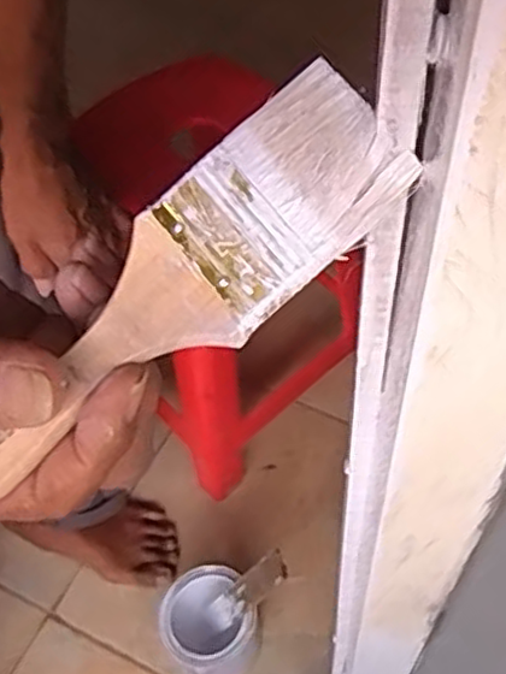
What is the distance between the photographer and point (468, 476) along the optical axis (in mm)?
265

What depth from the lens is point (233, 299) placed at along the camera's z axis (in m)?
0.210

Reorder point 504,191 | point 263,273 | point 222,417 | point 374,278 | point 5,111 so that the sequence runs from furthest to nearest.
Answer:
point 222,417 > point 5,111 > point 374,278 > point 263,273 > point 504,191

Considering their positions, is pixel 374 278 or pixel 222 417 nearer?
pixel 374 278

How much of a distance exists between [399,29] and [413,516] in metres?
0.197

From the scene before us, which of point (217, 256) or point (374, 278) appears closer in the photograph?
point (217, 256)

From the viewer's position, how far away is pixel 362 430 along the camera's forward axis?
32.7 cm

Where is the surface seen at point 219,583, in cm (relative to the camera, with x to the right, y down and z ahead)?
(-3.3, 28.5, 94.3)

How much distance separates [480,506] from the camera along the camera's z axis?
0.288m

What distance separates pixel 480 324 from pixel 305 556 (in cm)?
90.2

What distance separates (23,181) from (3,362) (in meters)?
0.371

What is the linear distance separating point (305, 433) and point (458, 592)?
0.733 m

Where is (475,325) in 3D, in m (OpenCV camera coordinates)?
(0.055, -0.003, 0.184)

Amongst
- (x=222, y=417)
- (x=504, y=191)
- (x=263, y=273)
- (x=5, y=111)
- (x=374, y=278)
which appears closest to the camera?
(x=504, y=191)

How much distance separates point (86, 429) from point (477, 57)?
14.6cm

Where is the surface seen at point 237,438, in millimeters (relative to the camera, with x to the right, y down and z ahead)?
(-14, 126, 1004)

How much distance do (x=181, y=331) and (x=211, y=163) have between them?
4.7 centimetres

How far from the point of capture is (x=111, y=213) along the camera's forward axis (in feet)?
2.059

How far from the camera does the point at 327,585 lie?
102.1cm

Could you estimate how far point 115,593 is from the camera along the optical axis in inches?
40.80

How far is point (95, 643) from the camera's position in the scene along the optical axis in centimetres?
100.7

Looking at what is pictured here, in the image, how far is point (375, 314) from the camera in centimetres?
25.4
